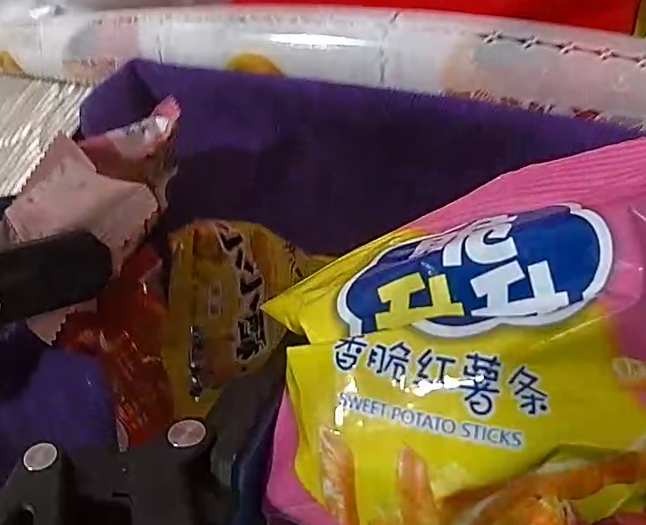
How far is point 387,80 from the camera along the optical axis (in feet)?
0.646

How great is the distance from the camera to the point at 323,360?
0.275ft

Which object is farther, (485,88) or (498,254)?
(485,88)

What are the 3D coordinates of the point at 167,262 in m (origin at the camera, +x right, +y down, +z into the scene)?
(-0.061, 0.001, 0.203)

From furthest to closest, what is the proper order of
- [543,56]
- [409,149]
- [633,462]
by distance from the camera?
1. [409,149]
2. [543,56]
3. [633,462]

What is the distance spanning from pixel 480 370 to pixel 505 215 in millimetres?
27

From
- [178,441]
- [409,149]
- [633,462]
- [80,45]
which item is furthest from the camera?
[80,45]

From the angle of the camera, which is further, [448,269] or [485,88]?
[485,88]

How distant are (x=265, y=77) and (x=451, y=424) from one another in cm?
18.8

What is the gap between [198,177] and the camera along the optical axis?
246 millimetres

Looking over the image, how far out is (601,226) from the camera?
0.227 ft

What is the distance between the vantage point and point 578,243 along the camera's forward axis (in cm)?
7.0

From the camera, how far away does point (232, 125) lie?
24.3 centimetres

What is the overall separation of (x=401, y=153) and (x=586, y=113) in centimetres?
7.4

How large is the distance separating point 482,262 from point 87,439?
0.607 ft

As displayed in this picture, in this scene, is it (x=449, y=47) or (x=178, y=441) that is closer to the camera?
(x=178, y=441)

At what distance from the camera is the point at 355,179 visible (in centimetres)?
21.8

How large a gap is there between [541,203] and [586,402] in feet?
0.109

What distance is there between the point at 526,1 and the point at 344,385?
188mm

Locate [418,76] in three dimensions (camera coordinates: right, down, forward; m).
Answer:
(0.034, -0.069, 0.191)

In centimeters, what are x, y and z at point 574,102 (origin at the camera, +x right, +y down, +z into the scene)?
(8.6, -5.5, 16.6)

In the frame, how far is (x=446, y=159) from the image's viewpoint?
19.9 cm

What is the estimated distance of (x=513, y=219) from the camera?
0.079 meters
